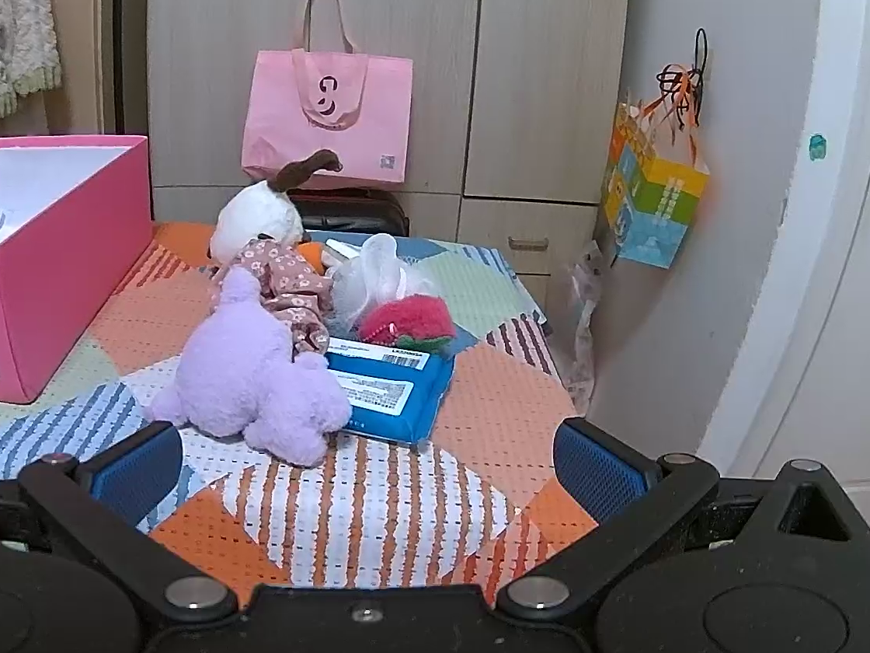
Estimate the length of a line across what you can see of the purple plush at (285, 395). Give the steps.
Actual size: about 9.8 cm
Endpoints: (189, 337), (340, 428)
Apparent size = sqrt((340 - 189)^2 + (428 - 337)^2) = 176 px
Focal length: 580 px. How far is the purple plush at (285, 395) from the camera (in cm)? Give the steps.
Depth = focal length * actual size / apparent size = 580 * 9.8 / 176 = 32.3 cm
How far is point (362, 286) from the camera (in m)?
0.40
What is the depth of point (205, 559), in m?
0.25
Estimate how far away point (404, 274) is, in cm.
41.1
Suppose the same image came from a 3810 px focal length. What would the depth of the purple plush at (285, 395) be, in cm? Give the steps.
Depth = focal length * actual size / apparent size = 3810 * 9.8 / 176 = 212.1 cm
